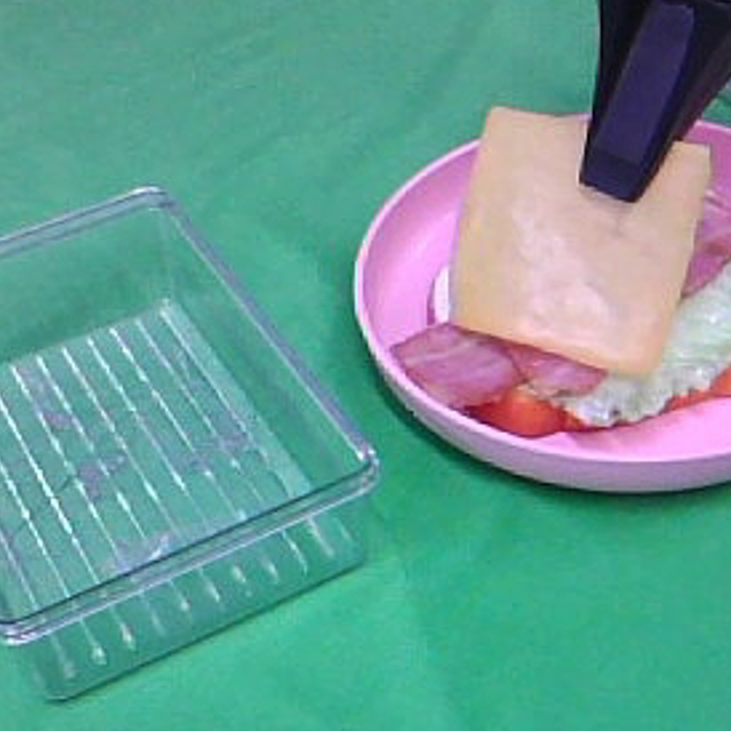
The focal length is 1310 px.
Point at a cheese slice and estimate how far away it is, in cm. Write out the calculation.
Position in the image: (572, 270)
Endpoints: (462, 209), (687, 266)
Size in pixels = √((687 - 462)² + (266 - 209)²) = 232 px
Physical size ≈ 8.5 cm
Distance from the camera = focal length · physical size / size in pixels = 1310 · 8.5 / 232 = 48.0 cm
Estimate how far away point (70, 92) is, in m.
0.683
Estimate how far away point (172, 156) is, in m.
0.638
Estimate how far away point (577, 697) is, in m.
0.424
